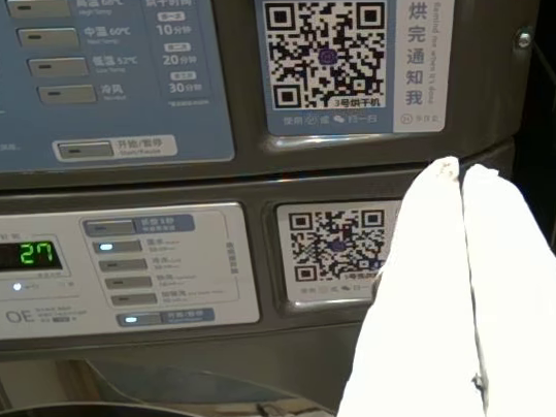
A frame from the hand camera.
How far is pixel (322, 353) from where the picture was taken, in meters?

0.51

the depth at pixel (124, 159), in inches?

16

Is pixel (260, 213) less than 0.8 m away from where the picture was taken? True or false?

True

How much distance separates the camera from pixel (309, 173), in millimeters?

405

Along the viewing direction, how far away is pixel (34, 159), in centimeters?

40

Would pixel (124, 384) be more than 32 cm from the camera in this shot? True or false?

True

